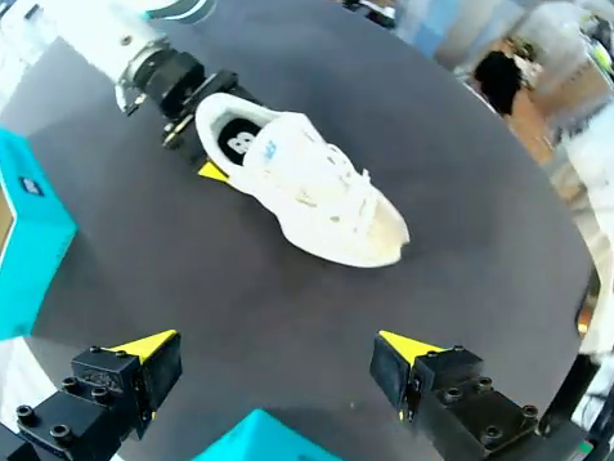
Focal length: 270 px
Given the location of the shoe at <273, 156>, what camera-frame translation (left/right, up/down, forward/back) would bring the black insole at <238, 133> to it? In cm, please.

right by 4.6 cm / down by 5.2 cm / back by 6.9 cm

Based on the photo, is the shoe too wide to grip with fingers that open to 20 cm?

no

